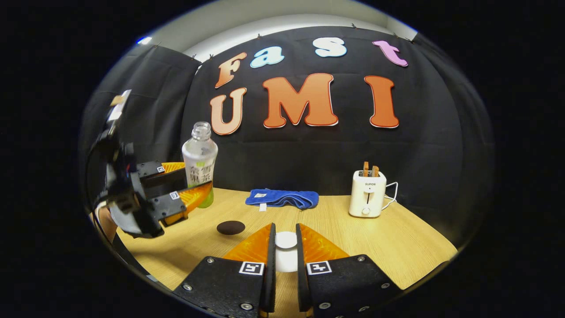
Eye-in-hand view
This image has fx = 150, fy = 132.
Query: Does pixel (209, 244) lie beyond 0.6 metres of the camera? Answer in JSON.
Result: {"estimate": false}
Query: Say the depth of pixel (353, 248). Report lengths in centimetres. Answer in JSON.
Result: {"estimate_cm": 23.9}
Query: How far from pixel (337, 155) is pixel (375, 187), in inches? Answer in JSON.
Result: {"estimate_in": 10.0}
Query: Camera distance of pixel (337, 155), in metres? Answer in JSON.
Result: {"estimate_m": 0.570}
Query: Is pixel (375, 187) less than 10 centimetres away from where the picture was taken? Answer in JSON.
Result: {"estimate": false}
